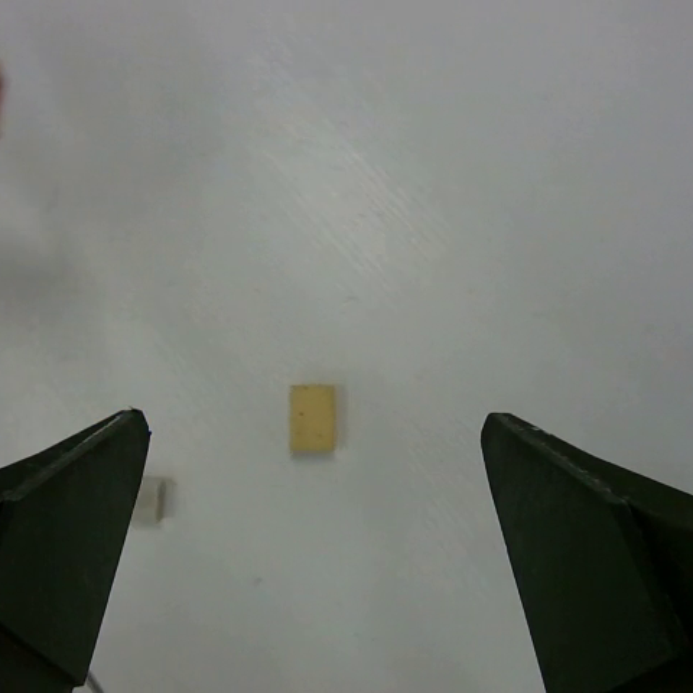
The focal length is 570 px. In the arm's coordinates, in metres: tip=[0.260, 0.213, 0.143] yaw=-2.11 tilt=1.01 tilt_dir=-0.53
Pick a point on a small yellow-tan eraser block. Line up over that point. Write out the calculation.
Small yellow-tan eraser block: at (311, 400)
Where the gripper would land: (319, 429)
Offset right in the picture ≈ -0.003 m
Offset up in the picture ≈ 0.013 m
Picture right, in the arm's axes = (cos(yaw), sin(yaw)) = (cos(-2.11), sin(-2.11)) = (-0.513, -0.858)
Picture up, in the arm's axes = (-sin(yaw), cos(yaw)) = (0.858, -0.513)
Move = offset right × picture right + offset up × picture up = -0.003 × (-0.513, -0.858) + 0.013 × (0.858, -0.513) = (0.013, -0.004) m
Target = tip + move = (0.260, 0.213) + (0.013, -0.004) = (0.273, 0.209) m
Length of the move = √(0.013² + (-0.004)²) = 0.014 m
Lined up already (within 0.02 m)? 0.014 < 0.02, so yes
